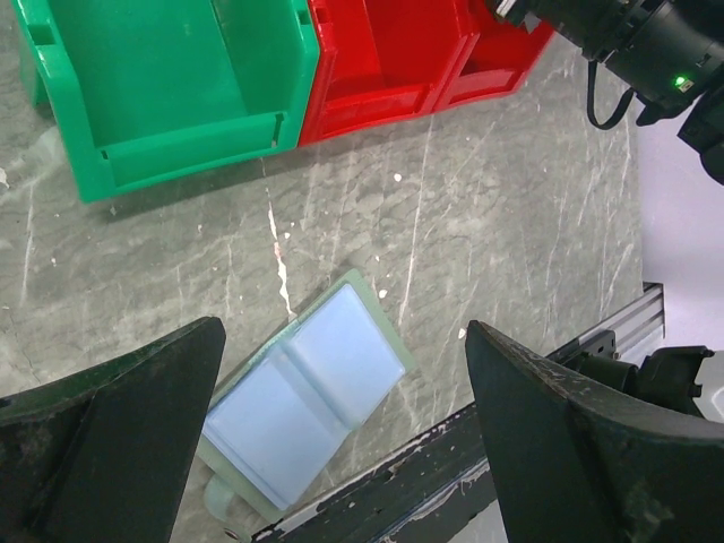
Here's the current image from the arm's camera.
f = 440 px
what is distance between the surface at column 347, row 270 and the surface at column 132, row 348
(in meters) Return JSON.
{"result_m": 0.146}
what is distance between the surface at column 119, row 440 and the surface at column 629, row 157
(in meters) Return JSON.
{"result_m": 0.716}
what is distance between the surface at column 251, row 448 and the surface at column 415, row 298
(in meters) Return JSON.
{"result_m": 0.176}
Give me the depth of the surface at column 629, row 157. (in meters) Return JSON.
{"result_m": 0.623}
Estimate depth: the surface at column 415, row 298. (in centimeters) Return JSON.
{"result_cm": 37.9}
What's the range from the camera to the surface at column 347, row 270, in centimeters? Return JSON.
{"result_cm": 32.0}
